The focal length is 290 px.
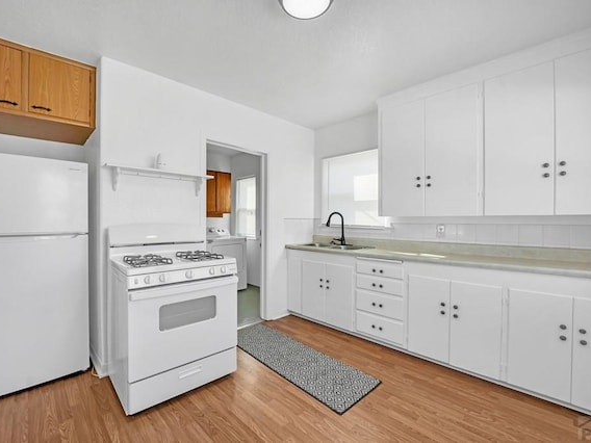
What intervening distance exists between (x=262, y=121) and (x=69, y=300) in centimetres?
258

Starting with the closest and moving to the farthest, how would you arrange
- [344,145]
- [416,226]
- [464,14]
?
[464,14] < [416,226] < [344,145]

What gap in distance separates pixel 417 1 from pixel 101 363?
332cm

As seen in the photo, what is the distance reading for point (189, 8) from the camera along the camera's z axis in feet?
5.66

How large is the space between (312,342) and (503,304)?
1.65 meters

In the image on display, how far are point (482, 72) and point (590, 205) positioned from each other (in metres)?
1.28

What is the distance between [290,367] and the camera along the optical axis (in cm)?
239

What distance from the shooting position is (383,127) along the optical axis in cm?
305

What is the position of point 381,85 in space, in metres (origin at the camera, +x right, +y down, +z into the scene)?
(0.81, -1.29, 2.79)

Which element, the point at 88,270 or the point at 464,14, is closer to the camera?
the point at 464,14

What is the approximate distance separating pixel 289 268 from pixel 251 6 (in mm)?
2744

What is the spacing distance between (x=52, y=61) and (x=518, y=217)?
3.91 m

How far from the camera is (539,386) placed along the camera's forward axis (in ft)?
6.60

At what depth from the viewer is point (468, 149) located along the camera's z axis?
253 cm

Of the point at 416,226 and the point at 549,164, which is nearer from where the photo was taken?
the point at 549,164

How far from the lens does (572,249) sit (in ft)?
7.54

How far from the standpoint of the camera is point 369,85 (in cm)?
279

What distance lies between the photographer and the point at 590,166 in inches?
81.0

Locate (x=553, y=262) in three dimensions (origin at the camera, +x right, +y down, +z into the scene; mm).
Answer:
(1906, 305, 2216)

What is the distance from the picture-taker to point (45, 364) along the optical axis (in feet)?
6.74

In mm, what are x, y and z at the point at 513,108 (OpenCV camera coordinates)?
(1696, -882, 2320)

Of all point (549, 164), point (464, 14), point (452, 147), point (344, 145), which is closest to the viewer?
point (464, 14)

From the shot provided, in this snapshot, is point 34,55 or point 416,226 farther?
point 416,226
